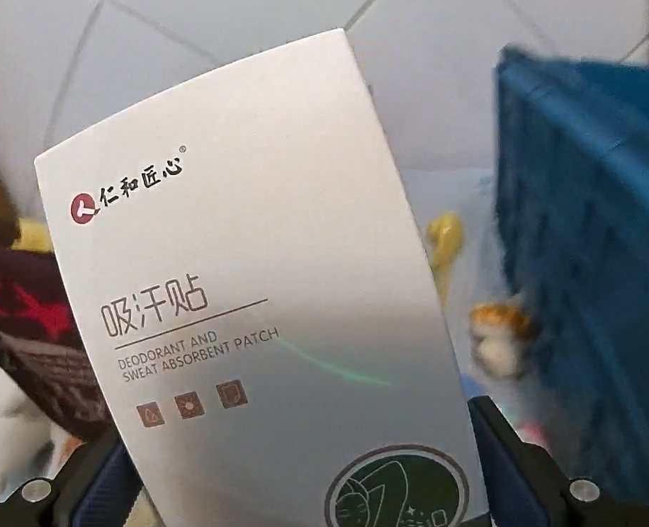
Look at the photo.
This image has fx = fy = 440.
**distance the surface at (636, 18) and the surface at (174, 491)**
roughly 93.9 centimetres

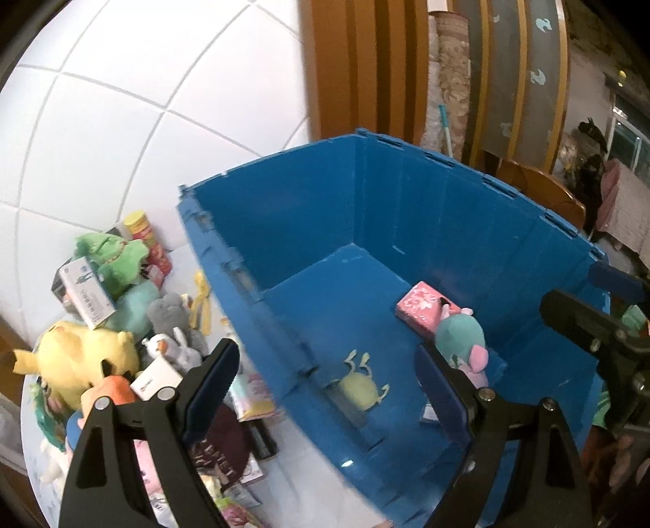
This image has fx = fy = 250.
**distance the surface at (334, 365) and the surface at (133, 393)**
roughly 35.0 centimetres

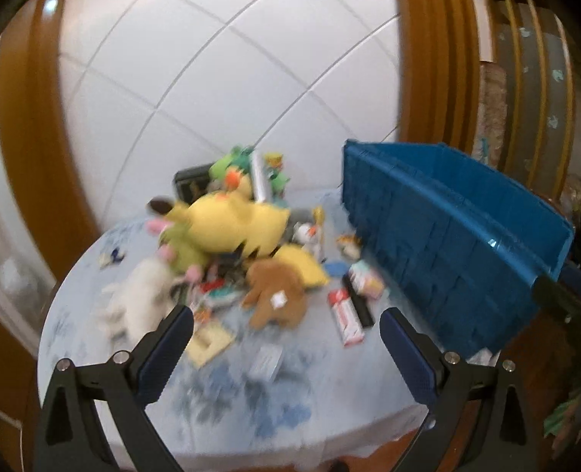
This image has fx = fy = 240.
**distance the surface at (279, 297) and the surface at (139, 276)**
roughly 33.1 centimetres

